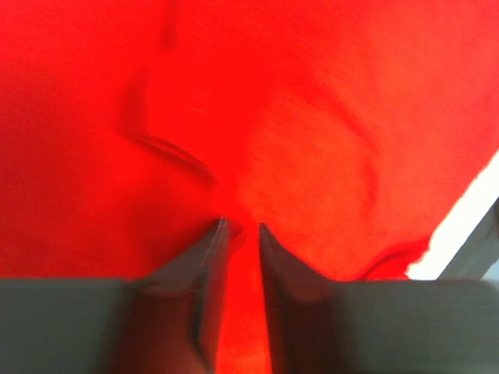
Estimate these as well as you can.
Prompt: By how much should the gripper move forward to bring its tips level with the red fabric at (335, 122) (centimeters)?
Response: 5.7 centimeters

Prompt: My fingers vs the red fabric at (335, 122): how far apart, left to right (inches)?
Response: 2.1 inches right

